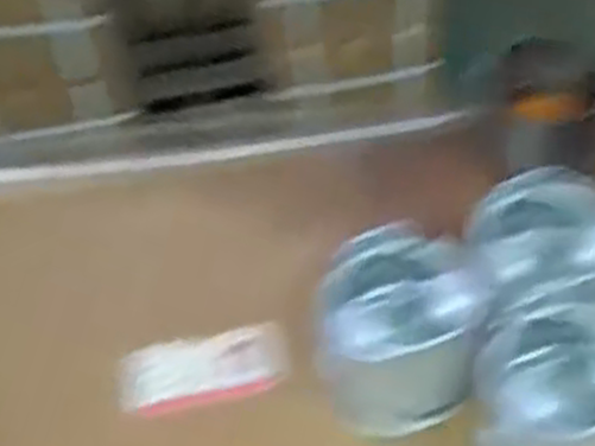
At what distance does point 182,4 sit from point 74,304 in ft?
4.379

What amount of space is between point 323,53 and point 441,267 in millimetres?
1104

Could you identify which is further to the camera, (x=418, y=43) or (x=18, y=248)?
(x=418, y=43)

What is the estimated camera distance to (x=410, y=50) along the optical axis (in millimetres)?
1673

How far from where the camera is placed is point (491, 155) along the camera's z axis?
775mm

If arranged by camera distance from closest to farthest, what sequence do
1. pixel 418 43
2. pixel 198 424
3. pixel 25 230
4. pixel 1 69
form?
pixel 198 424 → pixel 25 230 → pixel 1 69 → pixel 418 43

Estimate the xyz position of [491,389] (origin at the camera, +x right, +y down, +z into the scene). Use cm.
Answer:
(11.5, 10.0, 55.1)

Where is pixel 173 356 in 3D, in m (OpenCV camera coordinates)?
(-0.081, 0.088, 0.633)

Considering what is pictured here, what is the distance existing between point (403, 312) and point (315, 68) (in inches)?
44.53

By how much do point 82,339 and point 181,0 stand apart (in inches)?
52.86

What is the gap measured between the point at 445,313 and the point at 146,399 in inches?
7.97

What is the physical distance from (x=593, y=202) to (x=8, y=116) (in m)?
1.153

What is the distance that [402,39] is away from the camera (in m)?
1.655

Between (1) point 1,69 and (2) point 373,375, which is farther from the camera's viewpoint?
(1) point 1,69

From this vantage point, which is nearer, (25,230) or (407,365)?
(407,365)

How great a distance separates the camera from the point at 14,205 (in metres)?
0.758

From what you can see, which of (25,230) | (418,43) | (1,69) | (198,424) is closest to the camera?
(198,424)

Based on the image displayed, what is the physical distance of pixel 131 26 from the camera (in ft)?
6.460

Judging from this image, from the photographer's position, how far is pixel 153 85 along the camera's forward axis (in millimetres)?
2416

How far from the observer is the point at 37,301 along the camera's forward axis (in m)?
0.781

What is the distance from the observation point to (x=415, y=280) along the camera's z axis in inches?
22.82

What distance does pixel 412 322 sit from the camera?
1.877 feet

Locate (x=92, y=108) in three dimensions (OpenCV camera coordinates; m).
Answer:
(-0.341, -0.192, 1.611)
